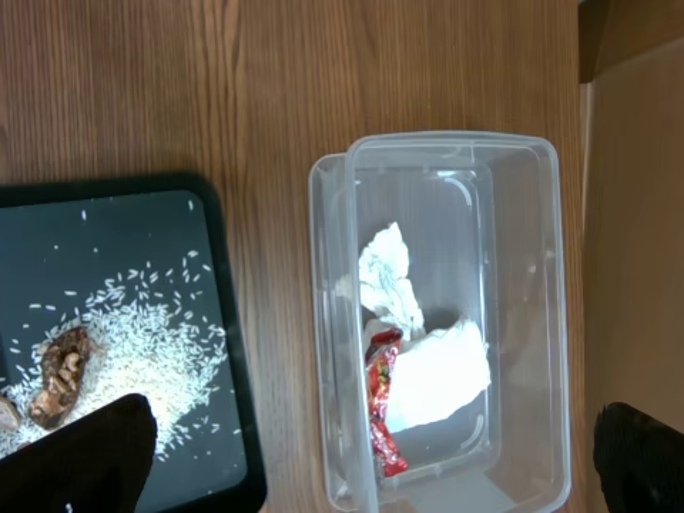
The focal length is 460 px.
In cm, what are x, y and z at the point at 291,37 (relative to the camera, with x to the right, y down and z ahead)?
(-4.3, -18.8, 40.2)

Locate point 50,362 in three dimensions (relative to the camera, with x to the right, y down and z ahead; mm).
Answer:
(-201, 74, 335)

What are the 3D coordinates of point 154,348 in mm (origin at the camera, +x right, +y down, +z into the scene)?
(-144, 71, 370)

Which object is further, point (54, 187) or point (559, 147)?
point (559, 147)

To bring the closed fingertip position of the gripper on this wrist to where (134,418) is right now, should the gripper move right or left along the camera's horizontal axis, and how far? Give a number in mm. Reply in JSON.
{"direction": "left", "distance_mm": 46}

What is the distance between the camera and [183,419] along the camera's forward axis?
1.241 feet

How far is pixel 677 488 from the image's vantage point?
0.219 ft

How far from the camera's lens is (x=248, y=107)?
15.40 inches

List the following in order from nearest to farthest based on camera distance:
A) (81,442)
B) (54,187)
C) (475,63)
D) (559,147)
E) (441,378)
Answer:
(81,442)
(54,187)
(441,378)
(475,63)
(559,147)

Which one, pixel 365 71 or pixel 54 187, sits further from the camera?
pixel 365 71

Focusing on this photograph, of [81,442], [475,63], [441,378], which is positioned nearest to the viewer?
[81,442]

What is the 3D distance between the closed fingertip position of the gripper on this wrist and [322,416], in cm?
34.2

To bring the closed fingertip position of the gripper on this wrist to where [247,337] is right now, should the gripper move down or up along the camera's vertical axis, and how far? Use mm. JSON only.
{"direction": "down", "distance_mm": 33}

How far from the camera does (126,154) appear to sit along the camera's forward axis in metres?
0.363

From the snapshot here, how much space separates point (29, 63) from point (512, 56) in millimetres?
433

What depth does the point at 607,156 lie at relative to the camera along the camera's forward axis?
1.756ft

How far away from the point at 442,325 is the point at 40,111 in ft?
1.222

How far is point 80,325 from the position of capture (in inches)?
13.90

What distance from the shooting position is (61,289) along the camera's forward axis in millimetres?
349

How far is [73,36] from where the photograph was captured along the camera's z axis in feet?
1.149

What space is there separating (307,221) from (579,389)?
0.386 metres

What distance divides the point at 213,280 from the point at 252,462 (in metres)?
0.158

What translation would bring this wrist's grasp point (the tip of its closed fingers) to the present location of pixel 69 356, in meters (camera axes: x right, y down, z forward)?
(-0.194, 0.035, 0.237)

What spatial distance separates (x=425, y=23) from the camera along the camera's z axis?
0.445 meters

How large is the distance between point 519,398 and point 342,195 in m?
0.276

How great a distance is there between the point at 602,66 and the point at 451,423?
46.6 cm

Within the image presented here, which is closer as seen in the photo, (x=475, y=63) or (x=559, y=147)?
(x=475, y=63)
